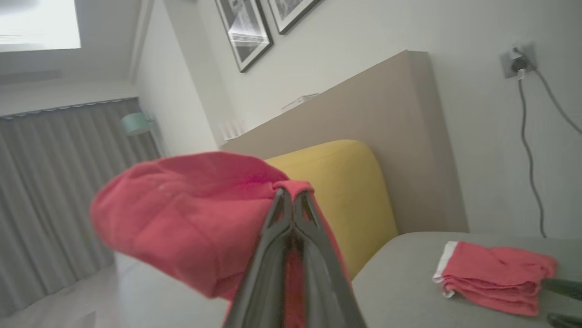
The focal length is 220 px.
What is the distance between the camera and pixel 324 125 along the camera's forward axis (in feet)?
3.388

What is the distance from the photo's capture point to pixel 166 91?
2279 mm

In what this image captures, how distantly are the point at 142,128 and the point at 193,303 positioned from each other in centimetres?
286.7

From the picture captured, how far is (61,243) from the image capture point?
2477 millimetres

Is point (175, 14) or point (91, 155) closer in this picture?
point (175, 14)

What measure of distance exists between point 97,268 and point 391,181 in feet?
11.493

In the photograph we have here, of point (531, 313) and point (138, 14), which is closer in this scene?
point (531, 313)

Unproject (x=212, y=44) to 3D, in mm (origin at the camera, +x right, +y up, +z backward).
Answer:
(-679, 1116, -1889)

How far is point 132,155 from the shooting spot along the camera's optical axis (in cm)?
306.9

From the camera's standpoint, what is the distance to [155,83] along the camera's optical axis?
7.986ft

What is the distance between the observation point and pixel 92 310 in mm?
1631

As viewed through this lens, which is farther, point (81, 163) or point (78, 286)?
point (81, 163)

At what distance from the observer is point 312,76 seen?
1280 mm

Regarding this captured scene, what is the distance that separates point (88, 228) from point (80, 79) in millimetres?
1953

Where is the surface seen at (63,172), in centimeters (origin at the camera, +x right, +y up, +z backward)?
(-275.5, 1.3, -257.1)

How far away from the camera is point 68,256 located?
2498mm

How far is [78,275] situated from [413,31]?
12.764ft

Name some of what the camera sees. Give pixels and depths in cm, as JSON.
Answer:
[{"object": "wall", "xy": [363, 36], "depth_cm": 100.5}]
